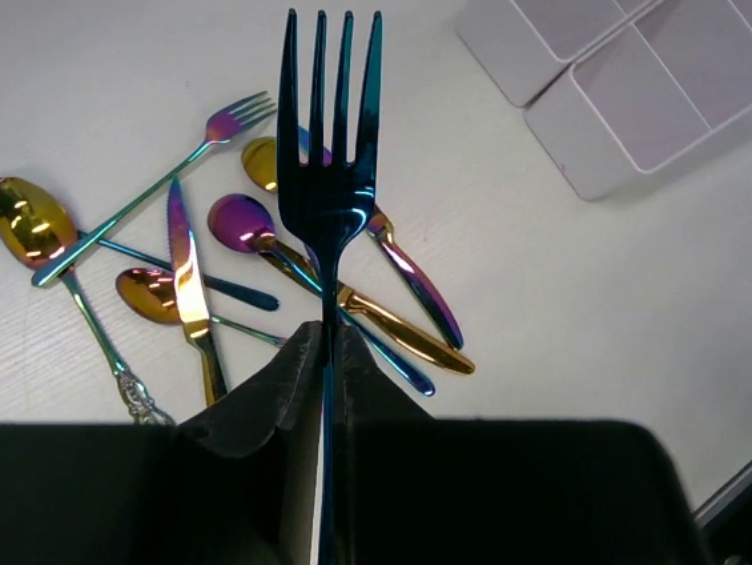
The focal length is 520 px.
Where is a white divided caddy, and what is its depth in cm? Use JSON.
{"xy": [568, 72], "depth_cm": 36.1}
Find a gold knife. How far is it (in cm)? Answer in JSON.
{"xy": [190, 289], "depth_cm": 35.4}
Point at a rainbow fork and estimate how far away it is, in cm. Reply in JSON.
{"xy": [228, 120], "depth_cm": 37.3}
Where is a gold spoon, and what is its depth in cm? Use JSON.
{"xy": [29, 217], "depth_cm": 32.6}
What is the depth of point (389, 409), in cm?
8.5
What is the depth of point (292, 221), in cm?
13.2
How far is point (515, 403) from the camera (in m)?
0.387
